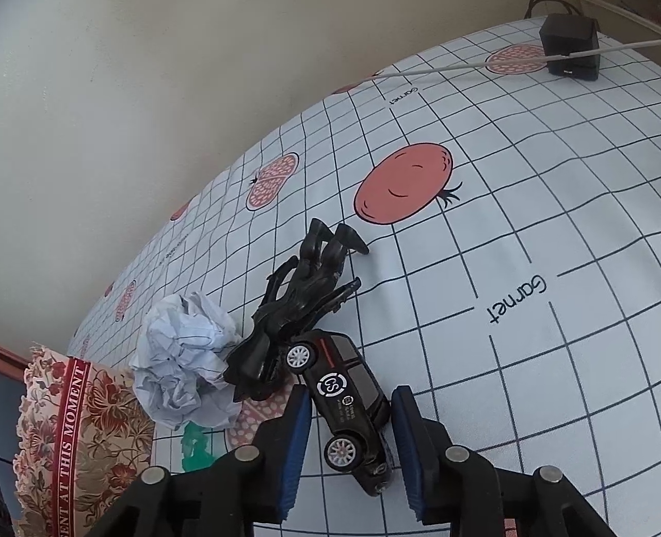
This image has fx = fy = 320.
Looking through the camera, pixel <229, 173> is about 0.377 meters away.
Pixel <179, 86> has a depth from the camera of 0.346 meters.
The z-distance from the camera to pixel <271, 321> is 0.155 meters.
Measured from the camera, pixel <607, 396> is 0.074 meters away.
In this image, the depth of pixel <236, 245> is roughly 0.268 meters.
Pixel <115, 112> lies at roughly 0.347 meters from the camera.
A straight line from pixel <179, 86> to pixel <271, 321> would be 0.383 meters long.
